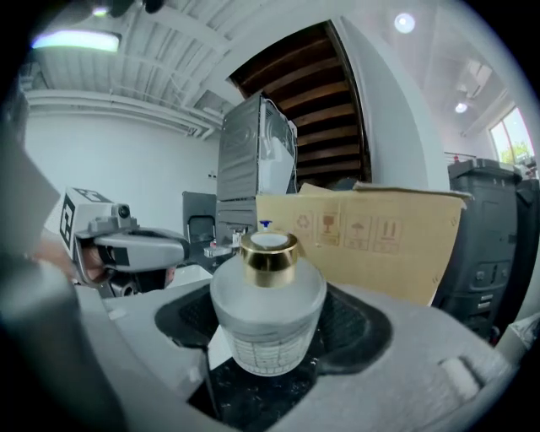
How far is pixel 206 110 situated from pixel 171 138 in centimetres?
86.0

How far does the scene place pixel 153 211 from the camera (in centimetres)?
160.6

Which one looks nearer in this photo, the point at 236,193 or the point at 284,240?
the point at 284,240

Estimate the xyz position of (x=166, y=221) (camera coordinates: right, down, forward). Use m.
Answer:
(-1.751, 0.110, 1.776)

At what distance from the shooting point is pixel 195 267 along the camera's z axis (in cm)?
49.1

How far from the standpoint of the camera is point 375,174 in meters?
1.405

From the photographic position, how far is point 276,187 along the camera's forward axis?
33.48 inches

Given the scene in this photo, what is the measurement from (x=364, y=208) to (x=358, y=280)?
158 millimetres

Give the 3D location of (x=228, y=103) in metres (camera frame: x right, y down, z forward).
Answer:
(-0.708, -1.837, 1.634)

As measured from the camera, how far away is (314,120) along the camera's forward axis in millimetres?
1409

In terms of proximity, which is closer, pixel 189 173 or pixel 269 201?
pixel 269 201

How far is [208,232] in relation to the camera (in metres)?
2.226

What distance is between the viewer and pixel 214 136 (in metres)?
2.427

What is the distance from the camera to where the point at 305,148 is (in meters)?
2.009

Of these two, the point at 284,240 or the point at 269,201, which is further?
the point at 269,201

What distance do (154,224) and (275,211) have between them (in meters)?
2.280

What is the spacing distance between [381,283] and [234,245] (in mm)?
412

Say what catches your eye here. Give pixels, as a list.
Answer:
- bottle (267, 312)
